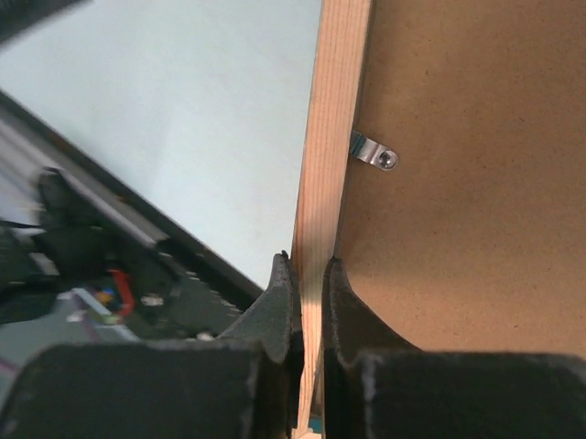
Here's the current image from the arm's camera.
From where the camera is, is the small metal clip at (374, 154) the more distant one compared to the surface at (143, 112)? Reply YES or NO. NO.
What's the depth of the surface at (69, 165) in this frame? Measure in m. 0.430 m.
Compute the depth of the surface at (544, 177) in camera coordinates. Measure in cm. 15.0 cm.
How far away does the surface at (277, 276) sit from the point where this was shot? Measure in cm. 11.8 cm.
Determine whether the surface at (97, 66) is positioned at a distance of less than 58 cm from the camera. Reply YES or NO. YES.
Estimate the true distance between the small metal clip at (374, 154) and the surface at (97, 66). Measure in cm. 33.1 cm.
